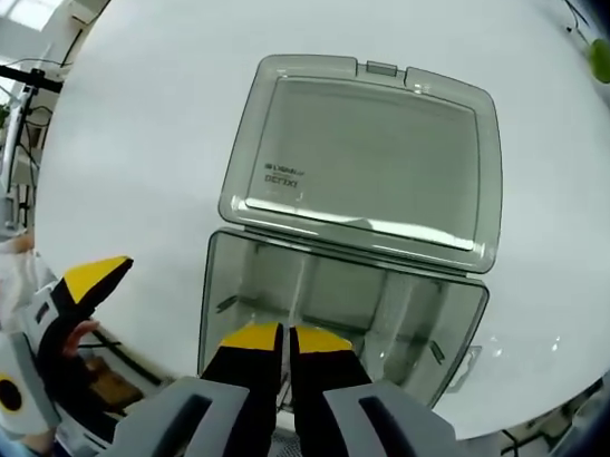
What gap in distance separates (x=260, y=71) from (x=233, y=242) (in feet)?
0.38

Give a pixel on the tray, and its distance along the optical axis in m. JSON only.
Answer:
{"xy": [215, 282], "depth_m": 0.132}

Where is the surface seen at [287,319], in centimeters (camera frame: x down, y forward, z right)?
(6.7, 16.5, -1.2)

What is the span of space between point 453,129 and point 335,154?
0.260 ft

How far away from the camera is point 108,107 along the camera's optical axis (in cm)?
20.6

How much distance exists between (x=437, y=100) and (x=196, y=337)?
0.874 ft

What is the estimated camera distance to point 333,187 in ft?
0.42

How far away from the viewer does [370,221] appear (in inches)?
4.91

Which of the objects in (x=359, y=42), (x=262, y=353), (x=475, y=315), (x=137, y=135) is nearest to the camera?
(x=262, y=353)

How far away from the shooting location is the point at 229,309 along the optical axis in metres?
0.16

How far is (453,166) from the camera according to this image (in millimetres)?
117

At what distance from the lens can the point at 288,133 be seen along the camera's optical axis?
0.441 feet

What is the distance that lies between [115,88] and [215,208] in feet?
0.87

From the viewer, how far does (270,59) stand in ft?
0.42

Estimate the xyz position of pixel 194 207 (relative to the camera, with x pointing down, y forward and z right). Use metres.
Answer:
(-0.017, 0.178, -0.090)

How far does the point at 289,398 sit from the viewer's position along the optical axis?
133 millimetres

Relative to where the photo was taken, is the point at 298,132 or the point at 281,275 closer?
the point at 298,132

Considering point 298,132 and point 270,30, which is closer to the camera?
point 298,132
